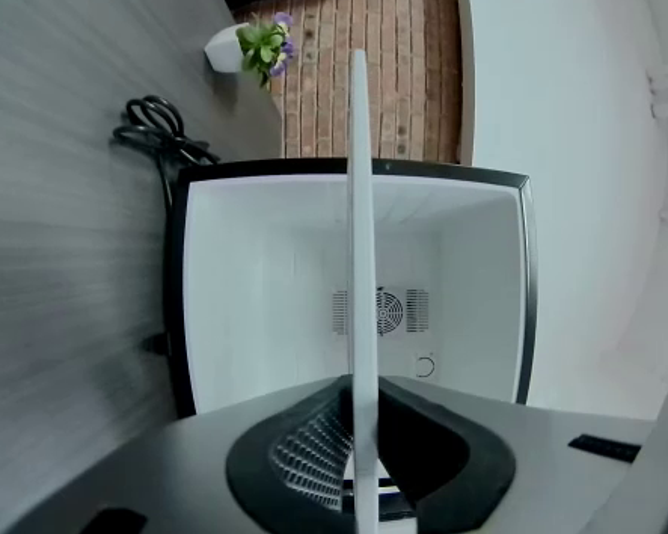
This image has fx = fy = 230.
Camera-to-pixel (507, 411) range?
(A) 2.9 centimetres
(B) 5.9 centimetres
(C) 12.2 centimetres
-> (B) 5.9 centimetres
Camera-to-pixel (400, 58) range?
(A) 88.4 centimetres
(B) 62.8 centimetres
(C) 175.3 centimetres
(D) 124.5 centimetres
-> (B) 62.8 centimetres
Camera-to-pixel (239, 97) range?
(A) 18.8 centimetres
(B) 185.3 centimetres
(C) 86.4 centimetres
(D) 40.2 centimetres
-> (D) 40.2 centimetres
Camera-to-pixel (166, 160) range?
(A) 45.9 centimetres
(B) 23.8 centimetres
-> (B) 23.8 centimetres
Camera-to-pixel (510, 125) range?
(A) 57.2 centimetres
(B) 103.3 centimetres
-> (A) 57.2 centimetres
